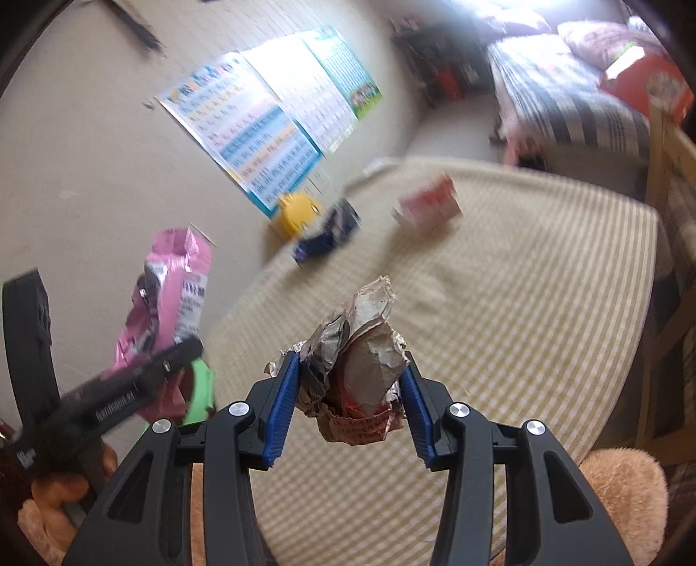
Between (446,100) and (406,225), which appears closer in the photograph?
(406,225)

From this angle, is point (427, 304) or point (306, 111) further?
point (306, 111)

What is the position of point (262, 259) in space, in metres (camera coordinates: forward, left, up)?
(0.816, 0.276, 0.108)

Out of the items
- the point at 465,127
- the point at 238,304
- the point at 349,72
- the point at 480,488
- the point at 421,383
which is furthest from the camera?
the point at 465,127

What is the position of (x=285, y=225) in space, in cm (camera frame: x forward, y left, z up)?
(80.1, 19.7, 21.0)

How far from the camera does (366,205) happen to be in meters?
0.429

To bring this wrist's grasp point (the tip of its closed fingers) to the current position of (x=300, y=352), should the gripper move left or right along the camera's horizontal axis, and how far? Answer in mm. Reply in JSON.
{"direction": "left", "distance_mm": 22}

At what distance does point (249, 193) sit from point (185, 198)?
0.711ft

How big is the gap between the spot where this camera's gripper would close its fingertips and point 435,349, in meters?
0.122

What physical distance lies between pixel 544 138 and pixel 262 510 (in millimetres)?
610

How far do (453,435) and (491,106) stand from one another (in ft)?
7.083

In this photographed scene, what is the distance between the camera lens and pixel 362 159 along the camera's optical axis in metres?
1.185

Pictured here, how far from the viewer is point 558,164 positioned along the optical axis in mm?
300

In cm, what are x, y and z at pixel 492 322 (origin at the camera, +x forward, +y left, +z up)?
(20.7, -12.4, -2.5)

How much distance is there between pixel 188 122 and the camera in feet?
1.841

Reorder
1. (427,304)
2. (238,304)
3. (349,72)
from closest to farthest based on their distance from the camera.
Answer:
1. (427,304)
2. (238,304)
3. (349,72)

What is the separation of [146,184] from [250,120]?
41.9 cm

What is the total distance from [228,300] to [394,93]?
1.670 metres

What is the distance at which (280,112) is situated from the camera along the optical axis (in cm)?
80.6

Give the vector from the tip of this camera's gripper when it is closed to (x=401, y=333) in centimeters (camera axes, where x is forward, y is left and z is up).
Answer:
(12.5, -5.0, -0.2)

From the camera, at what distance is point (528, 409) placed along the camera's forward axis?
14.9 centimetres

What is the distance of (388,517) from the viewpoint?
0.152 meters

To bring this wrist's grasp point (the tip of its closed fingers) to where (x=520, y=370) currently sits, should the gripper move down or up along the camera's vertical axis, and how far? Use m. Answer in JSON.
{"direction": "down", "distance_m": 0.023}

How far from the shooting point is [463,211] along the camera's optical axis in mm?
302

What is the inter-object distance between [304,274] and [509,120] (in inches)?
17.96

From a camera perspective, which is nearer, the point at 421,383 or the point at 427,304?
the point at 421,383

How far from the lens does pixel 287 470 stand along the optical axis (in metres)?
0.222
